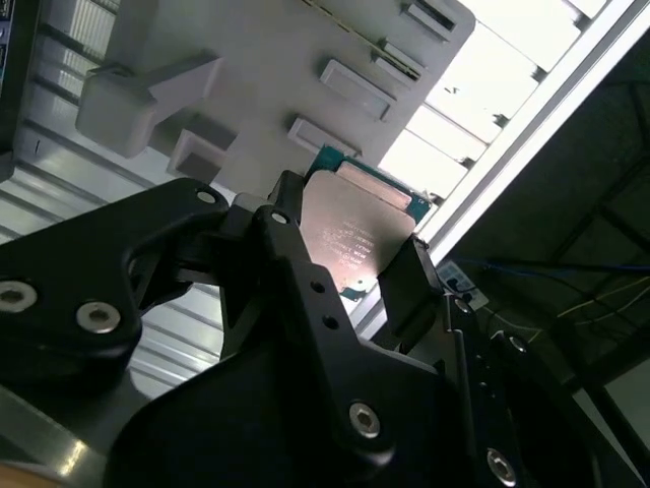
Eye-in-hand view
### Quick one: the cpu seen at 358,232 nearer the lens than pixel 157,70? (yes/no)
Yes

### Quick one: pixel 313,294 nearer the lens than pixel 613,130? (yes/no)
Yes

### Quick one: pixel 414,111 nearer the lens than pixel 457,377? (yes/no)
No

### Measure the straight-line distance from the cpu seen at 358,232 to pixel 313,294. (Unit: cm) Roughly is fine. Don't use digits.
Seven centimetres

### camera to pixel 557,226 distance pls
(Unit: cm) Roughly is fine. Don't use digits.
One hundred twenty-four centimetres

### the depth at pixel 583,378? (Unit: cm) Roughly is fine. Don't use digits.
One hundred twenty-one centimetres

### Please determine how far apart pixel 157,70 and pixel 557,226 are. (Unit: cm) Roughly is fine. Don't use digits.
One hundred thirty-one centimetres

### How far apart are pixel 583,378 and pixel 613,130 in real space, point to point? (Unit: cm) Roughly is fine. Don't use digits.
Seventy-three centimetres

